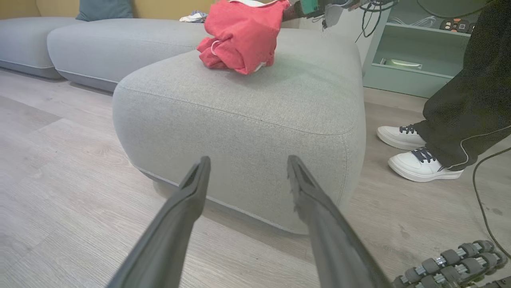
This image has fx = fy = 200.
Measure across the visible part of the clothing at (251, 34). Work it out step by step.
Physical size ~ 13.7 cm
Opposite edges: (205, 21), (276, 42)
Size in the image = sqrt((276 - 205)**2 + (42 - 21)**2) = 74 px
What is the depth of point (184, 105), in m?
0.362
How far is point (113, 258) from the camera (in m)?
0.439
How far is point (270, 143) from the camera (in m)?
0.316
